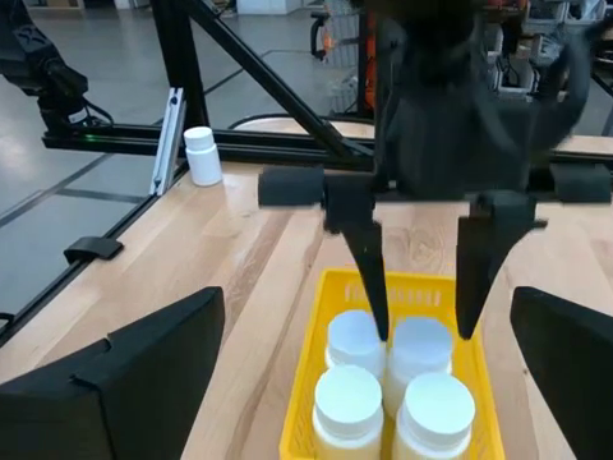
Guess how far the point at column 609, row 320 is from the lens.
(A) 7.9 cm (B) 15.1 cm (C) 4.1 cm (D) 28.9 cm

A

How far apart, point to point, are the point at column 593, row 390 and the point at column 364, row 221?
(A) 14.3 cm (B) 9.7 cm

A

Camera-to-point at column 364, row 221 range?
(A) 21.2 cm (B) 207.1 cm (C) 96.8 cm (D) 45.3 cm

A

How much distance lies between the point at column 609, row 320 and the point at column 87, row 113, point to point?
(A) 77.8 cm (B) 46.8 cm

A

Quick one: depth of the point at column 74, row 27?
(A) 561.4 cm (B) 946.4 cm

A

